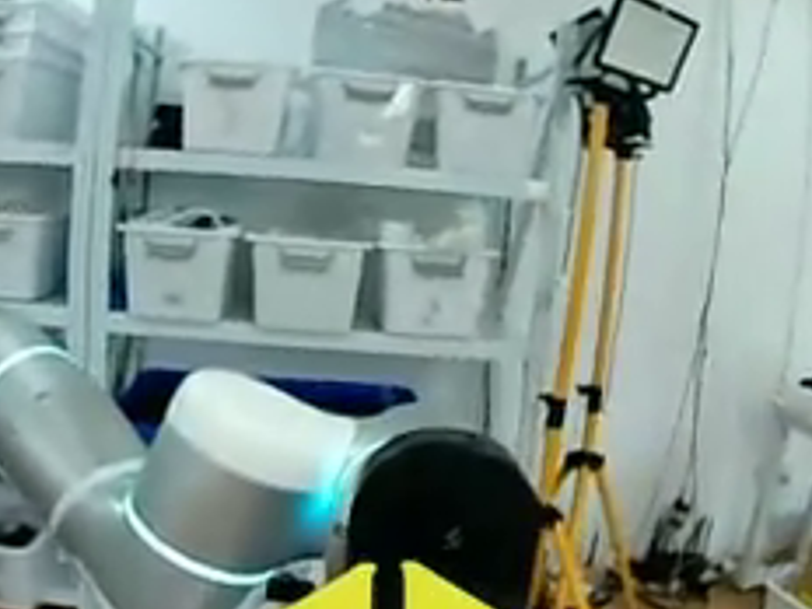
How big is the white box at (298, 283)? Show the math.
Real size ≈ 25.2 cm
Edge pixels: (253, 283), (358, 283)
Apparent size = 358 − 253 = 105 px
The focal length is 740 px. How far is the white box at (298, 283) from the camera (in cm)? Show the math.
Depth = focal length × real size ÷ apparent size = 740 × 25.2 ÷ 105 = 177.6 cm
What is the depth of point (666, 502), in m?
2.635
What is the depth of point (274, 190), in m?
2.196
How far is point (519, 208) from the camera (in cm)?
217.2
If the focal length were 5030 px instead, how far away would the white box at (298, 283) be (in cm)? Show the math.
Depth = focal length × real size ÷ apparent size = 5030 × 25.2 ÷ 105 = 1207.2 cm
